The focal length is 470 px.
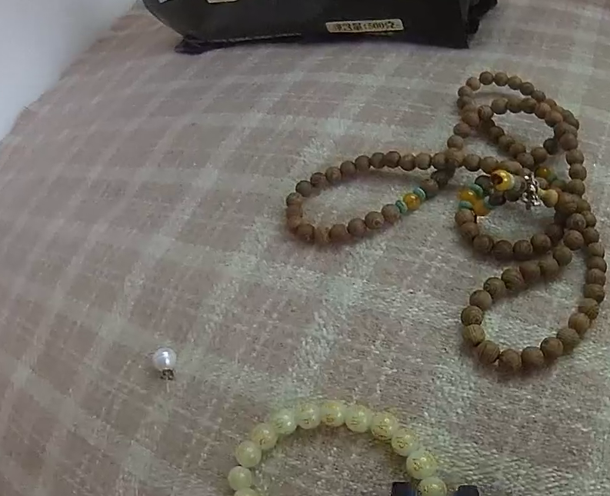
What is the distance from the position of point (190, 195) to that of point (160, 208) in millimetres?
16

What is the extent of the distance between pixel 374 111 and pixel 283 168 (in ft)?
0.16

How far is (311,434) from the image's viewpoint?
0.425ft

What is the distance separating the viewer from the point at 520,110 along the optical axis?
0.562 ft

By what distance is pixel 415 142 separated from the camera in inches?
7.60

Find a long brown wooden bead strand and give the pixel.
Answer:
(498, 223)

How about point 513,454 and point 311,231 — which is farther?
point 311,231

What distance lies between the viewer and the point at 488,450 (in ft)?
0.36

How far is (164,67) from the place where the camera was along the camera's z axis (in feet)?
1.11

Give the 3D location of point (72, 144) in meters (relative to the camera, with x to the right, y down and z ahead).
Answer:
(-0.172, -0.084, 0.314)

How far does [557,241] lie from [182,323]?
0.444ft

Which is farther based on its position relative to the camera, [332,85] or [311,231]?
[332,85]

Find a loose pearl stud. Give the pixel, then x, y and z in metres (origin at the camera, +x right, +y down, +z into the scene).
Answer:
[161,360], at (-0.053, 0.037, 0.163)

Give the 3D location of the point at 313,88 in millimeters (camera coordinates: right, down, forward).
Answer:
(1, -85, 243)

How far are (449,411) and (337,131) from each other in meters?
0.14

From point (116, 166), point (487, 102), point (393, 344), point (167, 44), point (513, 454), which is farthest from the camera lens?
point (167, 44)

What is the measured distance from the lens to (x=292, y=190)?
0.645 ft

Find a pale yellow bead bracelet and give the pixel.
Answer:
[298,416]

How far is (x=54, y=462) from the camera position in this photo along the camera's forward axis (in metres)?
0.16

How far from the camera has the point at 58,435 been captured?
16.6 cm
